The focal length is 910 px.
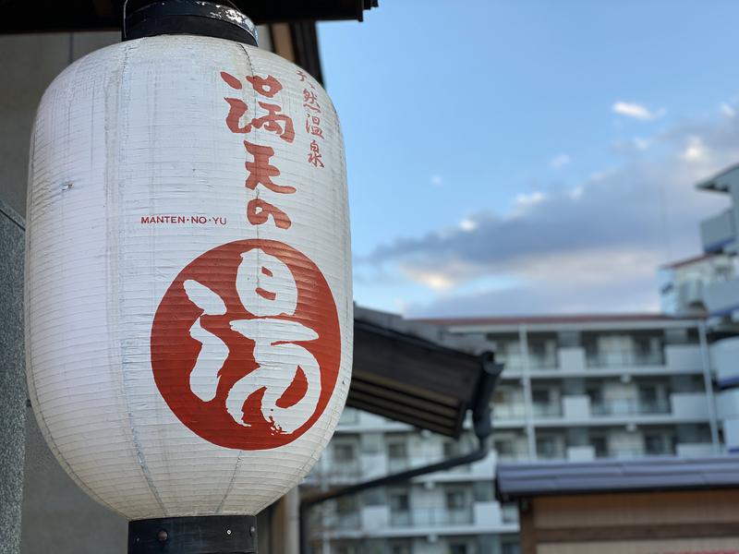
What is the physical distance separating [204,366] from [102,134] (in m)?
0.84

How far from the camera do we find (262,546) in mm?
10977

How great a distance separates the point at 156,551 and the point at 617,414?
144ft

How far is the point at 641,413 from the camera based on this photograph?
145ft

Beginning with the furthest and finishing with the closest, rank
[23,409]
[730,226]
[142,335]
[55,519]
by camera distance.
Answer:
[730,226], [55,519], [23,409], [142,335]

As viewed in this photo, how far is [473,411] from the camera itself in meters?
8.48

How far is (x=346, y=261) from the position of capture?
3.29 m

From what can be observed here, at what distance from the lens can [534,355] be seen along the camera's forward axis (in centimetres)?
4578

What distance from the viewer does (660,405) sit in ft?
146

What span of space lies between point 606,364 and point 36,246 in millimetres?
44343

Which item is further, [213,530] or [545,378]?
[545,378]

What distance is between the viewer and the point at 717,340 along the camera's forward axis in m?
44.4

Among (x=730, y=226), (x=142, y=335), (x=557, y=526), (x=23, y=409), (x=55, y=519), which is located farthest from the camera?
(x=730, y=226)

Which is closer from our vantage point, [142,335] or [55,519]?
[142,335]

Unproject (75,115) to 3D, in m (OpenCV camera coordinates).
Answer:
(-0.98, -0.53, 3.01)

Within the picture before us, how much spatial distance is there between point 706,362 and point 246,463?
1726 inches

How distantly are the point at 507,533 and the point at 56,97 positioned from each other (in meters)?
42.0

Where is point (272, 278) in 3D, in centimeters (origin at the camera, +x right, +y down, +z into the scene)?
(-31, 0, 289)

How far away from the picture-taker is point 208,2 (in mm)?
3391

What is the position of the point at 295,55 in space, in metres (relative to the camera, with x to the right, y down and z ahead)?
(-0.93, -2.75, 11.29)

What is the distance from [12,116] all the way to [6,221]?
233cm

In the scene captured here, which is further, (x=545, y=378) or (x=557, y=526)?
(x=545, y=378)

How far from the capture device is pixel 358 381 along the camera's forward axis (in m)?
9.10
